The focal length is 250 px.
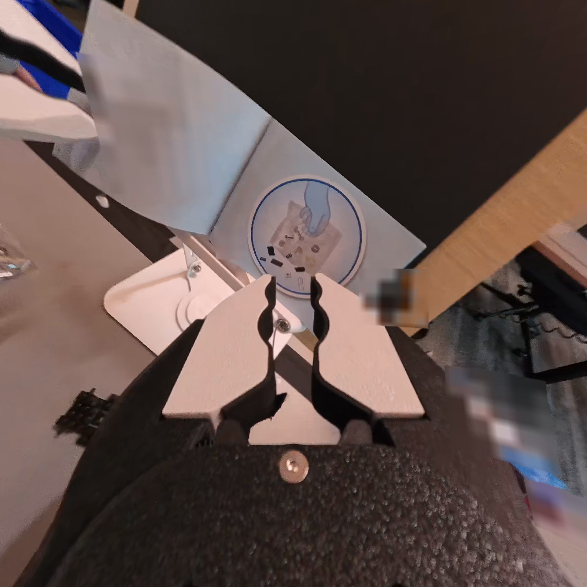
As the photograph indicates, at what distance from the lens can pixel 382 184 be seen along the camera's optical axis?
16.0 cm

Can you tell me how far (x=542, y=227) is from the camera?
143 mm

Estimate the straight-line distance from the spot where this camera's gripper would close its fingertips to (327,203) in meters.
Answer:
0.066

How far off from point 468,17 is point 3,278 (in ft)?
1.558

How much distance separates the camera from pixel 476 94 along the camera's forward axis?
0.444 feet

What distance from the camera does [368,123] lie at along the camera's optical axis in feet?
0.506

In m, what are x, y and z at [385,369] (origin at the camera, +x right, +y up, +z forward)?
(0.028, -0.023, 0.075)

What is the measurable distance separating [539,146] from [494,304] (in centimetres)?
263.9

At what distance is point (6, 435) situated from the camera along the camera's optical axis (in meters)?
0.224

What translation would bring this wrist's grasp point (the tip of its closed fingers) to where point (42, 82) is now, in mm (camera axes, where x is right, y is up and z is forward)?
(-394, 322, 242)

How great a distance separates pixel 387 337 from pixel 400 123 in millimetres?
138

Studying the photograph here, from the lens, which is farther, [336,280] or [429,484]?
[336,280]

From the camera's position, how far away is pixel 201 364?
76 mm

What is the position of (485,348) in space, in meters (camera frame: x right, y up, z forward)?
(1.402, -0.397, 1.794)

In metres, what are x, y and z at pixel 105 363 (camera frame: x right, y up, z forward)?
(-0.216, -0.081, 0.282)

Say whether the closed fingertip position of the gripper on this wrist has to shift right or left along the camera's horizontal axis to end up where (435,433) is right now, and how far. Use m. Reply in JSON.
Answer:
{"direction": "right", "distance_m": 0.034}

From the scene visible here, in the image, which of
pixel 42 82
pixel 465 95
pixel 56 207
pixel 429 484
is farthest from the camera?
pixel 42 82

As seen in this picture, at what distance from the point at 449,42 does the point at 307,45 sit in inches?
3.20

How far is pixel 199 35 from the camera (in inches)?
6.88

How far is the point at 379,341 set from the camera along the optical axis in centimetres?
8.5

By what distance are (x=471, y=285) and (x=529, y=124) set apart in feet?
0.299

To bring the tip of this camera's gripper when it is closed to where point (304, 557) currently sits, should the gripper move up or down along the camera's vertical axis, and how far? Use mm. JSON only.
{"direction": "down", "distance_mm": 50}

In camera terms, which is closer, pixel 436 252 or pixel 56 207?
pixel 436 252

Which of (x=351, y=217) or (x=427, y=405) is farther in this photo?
(x=351, y=217)

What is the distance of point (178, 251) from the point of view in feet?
1.298

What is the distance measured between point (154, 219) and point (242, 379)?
16.8 centimetres

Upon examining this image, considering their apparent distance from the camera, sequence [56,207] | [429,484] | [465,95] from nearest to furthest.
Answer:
[429,484], [465,95], [56,207]
